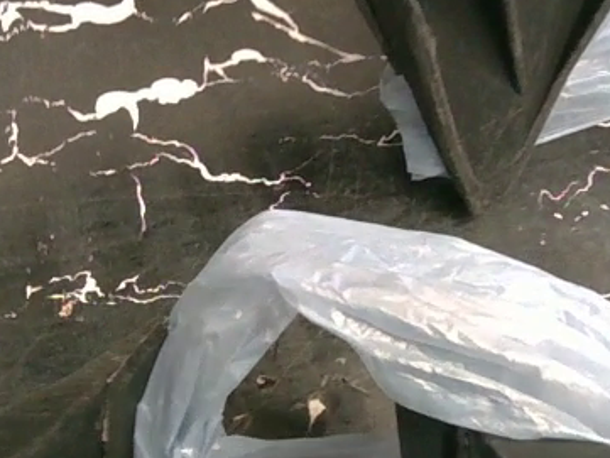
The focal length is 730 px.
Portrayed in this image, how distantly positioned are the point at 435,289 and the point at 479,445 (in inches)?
1.62

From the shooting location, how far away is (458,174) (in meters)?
0.188

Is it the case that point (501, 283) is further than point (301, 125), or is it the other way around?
point (301, 125)

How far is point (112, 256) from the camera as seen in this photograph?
0.590ft

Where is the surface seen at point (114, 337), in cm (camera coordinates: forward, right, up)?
(17.0, -4.4, -2.5)

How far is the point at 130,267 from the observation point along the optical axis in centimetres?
17.9

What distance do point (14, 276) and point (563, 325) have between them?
0.123 m

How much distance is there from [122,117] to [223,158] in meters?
0.029

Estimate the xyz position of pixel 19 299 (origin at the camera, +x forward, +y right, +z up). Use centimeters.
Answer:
(17.0, -6.6, -1.7)

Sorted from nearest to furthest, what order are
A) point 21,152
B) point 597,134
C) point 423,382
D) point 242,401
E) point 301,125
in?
point 423,382 < point 242,401 < point 21,152 < point 301,125 < point 597,134

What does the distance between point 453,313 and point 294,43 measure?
0.132m

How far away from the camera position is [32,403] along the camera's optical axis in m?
0.099

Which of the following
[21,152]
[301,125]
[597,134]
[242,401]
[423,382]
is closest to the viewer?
[423,382]

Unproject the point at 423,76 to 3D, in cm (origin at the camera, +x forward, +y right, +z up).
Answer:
(16.3, 2.6, 3.4)

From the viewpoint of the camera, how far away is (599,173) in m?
0.224

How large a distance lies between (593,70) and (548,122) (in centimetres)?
2.2

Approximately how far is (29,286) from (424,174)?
104 mm

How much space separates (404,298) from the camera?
11.7cm

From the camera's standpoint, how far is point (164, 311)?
6.89 inches

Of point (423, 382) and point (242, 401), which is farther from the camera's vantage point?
point (242, 401)

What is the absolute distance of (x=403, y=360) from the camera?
0.111m

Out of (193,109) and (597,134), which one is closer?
(193,109)

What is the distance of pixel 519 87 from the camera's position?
0.177m
